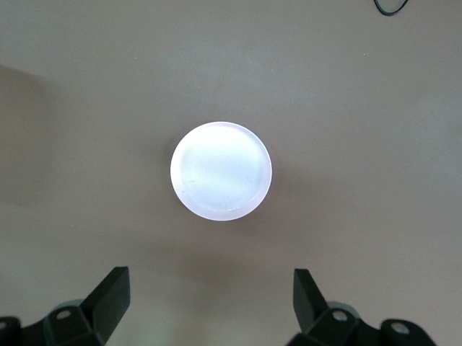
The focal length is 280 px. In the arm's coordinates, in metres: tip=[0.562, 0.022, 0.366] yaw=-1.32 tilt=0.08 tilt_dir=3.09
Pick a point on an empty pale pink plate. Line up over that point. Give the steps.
Empty pale pink plate: at (221, 170)
Where the gripper would land: (229, 169)
Gap right in the picture: about -0.014 m
Gap up in the picture: about -0.003 m
Picture right, in the arm's axes = (cos(yaw), sin(yaw)) = (cos(-1.32), sin(-1.32)) = (0.248, -0.969)
Picture up, in the arm's axes = (-sin(yaw), cos(yaw)) = (0.969, 0.248)
Move = gap right * picture right + gap up * picture up = -0.014 * (0.248, -0.969) + (-0.003) * (0.969, 0.248) = (-0.006, 0.013) m
New position = tip + move = (0.562, 0.022) + (-0.006, 0.013) = (0.556, 0.035) m
Length of the move = sqrt((-0.006)^2 + 0.013^2) = 0.014 m
Lined up already (within 0.02 m)? 0.014 < 0.02, so yes
